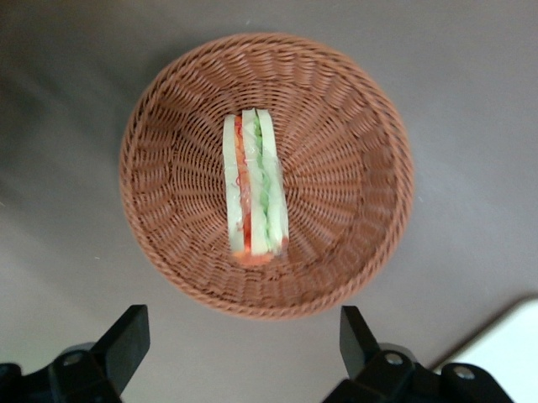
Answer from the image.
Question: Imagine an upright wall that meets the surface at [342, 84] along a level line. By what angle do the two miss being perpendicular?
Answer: 61°

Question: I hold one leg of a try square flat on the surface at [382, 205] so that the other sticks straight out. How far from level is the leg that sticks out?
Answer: 30°

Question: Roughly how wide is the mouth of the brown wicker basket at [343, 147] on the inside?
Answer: 0.276 m

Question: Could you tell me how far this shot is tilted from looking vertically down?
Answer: 17°

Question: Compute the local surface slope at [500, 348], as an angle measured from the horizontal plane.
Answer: 1°

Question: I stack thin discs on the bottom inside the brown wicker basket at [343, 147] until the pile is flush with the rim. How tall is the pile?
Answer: 0.043 m

